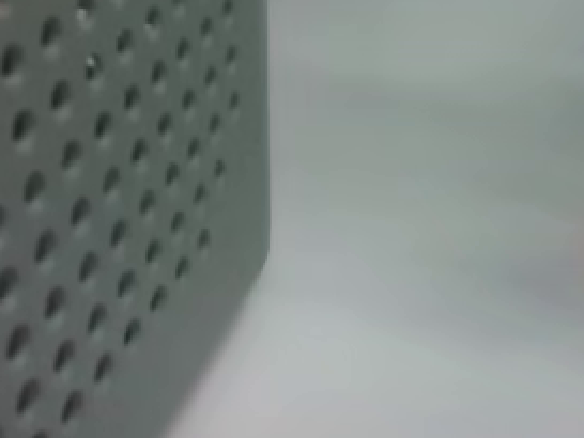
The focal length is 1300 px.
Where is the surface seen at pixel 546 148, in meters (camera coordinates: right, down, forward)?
(0.071, -0.020, 0.359)

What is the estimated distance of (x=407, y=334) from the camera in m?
0.292

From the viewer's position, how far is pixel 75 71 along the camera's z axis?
0.198m

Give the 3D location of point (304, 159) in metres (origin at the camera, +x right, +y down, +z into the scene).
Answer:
(0.003, -0.017, 0.361)

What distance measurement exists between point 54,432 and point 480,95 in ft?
0.699

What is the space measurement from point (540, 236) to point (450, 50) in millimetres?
113

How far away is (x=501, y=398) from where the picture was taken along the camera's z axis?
0.890ft

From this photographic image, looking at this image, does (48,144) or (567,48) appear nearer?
(48,144)

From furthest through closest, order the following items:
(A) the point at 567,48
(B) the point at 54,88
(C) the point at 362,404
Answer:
(A) the point at 567,48, (C) the point at 362,404, (B) the point at 54,88

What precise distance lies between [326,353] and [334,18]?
0.608ft

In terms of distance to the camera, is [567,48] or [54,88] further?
[567,48]

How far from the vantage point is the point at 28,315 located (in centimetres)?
19.7

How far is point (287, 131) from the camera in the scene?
37.6cm

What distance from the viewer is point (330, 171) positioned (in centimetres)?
35.5

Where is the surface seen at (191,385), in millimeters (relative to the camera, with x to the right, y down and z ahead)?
(-20, 33, 266)

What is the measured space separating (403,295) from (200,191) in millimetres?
72

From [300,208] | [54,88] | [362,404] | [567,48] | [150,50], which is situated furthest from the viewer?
[567,48]

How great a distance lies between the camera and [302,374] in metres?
0.282

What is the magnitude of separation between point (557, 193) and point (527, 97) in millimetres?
57

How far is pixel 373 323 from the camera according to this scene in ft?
0.969

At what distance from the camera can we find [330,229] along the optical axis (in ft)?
1.084

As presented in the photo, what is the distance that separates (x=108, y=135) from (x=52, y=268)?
24 millimetres

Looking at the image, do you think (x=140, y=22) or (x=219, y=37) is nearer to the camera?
(x=140, y=22)
